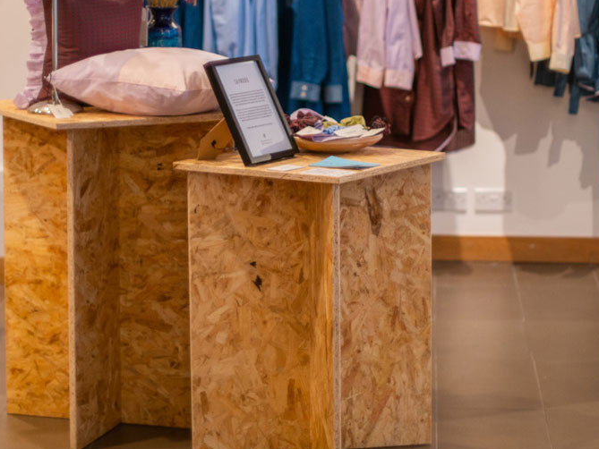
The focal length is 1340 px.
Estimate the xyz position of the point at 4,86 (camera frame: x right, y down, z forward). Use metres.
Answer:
(-1.27, -0.59, 5.76)

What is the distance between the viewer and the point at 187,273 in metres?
4.05

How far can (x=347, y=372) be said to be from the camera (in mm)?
3816

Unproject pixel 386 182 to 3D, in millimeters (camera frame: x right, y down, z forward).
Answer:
(243, -119, 3762)

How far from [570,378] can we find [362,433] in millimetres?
988

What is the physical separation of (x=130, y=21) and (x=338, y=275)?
107 centimetres

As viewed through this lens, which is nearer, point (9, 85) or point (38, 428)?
point (38, 428)

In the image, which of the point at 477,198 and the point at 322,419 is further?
the point at 477,198

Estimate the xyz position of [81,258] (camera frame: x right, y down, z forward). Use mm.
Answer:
(-626, 96, 3881)

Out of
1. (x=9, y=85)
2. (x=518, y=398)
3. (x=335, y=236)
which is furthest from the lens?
(x=9, y=85)

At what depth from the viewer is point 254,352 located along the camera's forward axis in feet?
12.7

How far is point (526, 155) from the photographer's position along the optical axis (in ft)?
20.5

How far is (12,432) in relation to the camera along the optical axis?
13.5 ft

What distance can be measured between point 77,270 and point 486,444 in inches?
51.2

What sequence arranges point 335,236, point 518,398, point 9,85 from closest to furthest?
point 335,236, point 518,398, point 9,85

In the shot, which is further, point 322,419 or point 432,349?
point 432,349

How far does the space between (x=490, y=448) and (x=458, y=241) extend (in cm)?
239

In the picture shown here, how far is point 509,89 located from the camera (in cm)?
620

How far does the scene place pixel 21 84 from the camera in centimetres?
573

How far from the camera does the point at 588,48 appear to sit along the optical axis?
5.79 metres

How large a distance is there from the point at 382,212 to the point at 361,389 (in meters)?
0.52

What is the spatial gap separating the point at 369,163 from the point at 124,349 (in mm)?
1030

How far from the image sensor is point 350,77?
6131 millimetres
